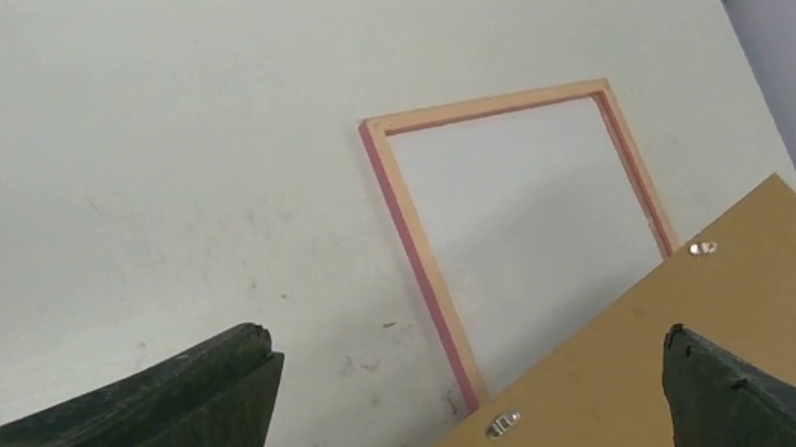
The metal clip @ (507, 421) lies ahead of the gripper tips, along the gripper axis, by 8.5 cm.
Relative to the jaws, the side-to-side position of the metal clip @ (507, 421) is 1.5 cm to the right.
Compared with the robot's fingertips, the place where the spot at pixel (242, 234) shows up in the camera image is higher.
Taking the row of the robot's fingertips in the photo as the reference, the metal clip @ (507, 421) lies below it.
